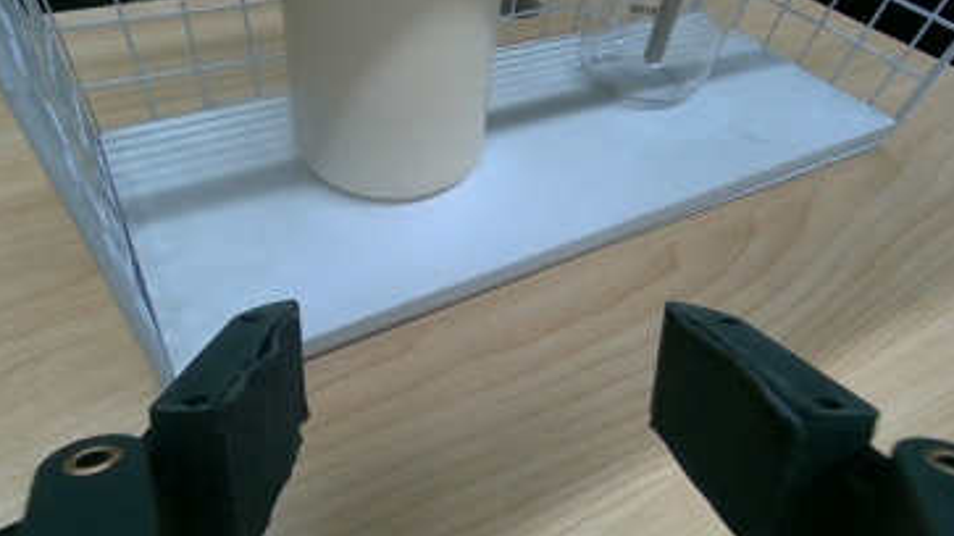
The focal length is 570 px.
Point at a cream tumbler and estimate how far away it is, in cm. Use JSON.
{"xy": [387, 90], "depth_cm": 20.3}
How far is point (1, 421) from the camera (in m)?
0.18
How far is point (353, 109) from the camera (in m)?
0.21
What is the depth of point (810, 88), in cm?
33.5
